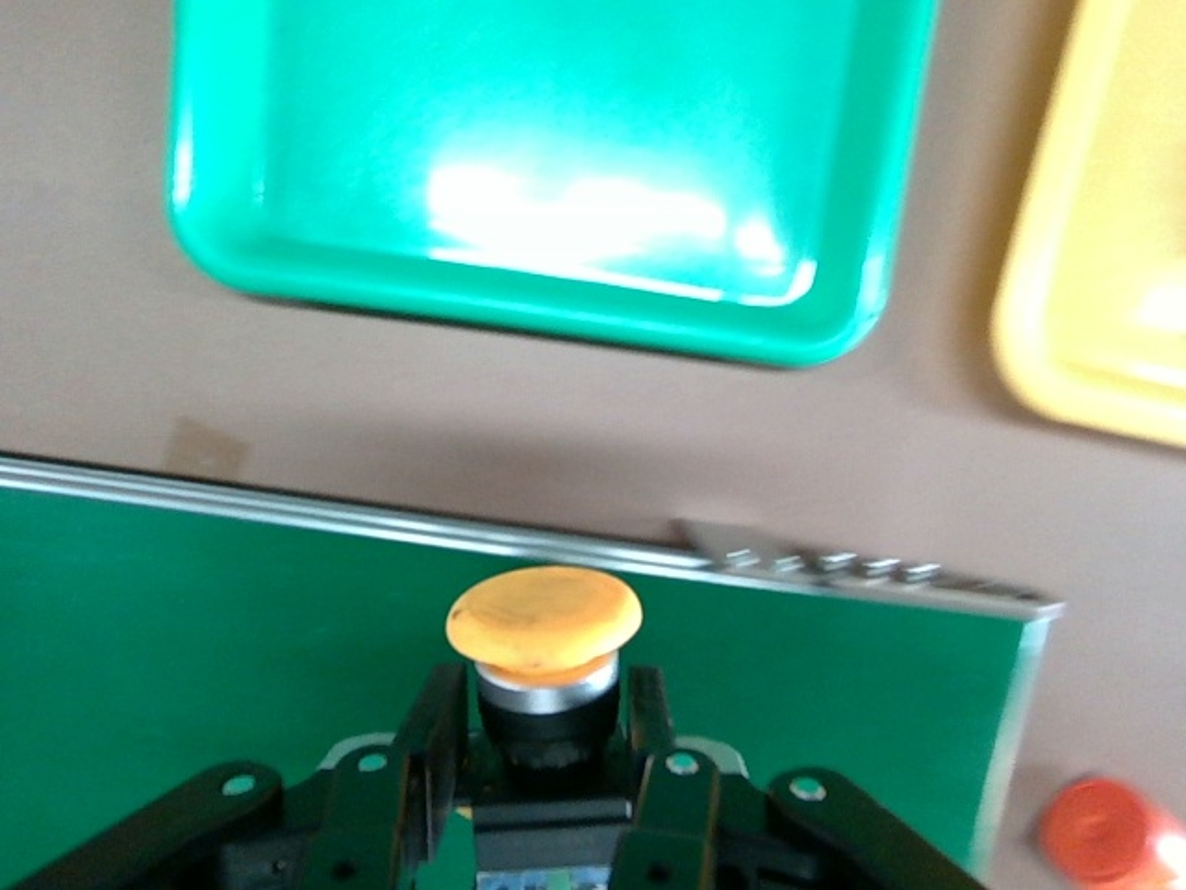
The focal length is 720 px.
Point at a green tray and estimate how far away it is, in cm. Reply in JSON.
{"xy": [656, 175], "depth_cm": 27.1}
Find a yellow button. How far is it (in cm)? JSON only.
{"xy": [545, 625], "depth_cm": 13.8}
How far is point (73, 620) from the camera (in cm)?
21.5
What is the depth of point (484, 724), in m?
0.14
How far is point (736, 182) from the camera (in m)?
0.27
